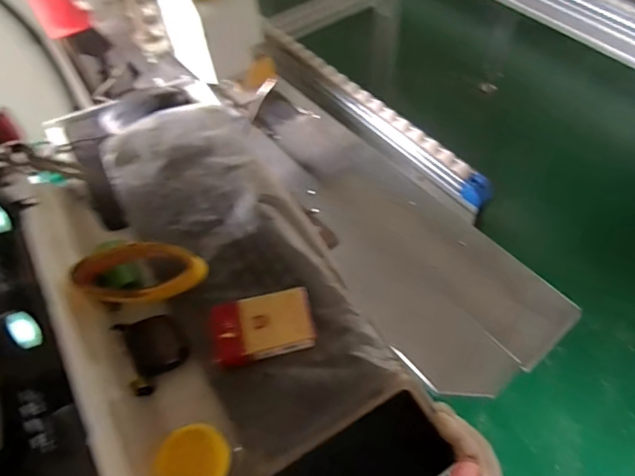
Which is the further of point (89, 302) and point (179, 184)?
point (179, 184)

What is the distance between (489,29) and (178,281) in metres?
1.976

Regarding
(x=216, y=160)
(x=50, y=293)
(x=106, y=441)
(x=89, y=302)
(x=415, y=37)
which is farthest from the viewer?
(x=415, y=37)

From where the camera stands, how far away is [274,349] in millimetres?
443

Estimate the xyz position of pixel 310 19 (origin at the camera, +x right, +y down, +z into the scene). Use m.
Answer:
(-0.018, -0.661, 1.429)

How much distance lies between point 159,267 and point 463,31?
1914 millimetres

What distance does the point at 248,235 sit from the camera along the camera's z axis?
53.0cm

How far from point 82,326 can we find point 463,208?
0.602 m

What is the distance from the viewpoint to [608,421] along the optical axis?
1.332m

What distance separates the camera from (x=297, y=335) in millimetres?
445

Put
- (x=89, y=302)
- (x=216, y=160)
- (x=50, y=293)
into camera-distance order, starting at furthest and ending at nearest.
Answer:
(x=216, y=160)
(x=89, y=302)
(x=50, y=293)

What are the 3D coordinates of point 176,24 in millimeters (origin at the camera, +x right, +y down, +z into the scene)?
(-265, -405, 921)

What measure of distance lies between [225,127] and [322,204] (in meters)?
0.209

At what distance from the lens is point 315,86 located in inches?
37.33

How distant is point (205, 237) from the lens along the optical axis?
0.532 metres

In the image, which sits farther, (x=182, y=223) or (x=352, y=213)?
(x=352, y=213)

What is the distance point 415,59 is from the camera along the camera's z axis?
6.906 ft

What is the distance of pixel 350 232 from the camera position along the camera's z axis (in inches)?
29.46

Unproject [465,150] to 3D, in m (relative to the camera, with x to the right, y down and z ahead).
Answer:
(0.762, -0.447, 2.344)

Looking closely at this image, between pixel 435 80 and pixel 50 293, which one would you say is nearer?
pixel 50 293

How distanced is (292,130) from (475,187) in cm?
35.6

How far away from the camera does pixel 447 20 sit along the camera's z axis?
1986 millimetres

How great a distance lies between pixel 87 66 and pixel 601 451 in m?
1.784
